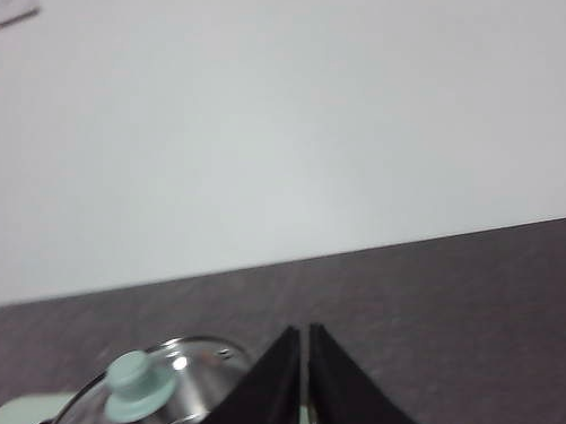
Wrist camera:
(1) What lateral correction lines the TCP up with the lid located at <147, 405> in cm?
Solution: left by 10.0
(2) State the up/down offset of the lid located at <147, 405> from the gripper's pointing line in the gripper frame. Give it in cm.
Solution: down by 15.9
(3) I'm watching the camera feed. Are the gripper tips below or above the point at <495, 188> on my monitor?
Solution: below
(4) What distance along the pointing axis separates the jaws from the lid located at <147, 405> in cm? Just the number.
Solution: 16.2
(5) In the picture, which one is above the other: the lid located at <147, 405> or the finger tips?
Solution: the finger tips
